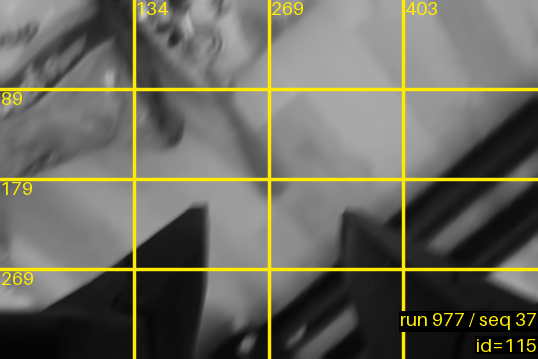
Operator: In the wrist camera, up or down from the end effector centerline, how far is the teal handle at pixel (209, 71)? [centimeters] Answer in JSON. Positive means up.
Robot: {"up_cm": 1.9}
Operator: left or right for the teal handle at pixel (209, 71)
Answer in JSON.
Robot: {"answer": "left"}
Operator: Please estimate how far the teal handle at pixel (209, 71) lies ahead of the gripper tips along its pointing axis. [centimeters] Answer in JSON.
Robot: {"answer_cm": 11.6}
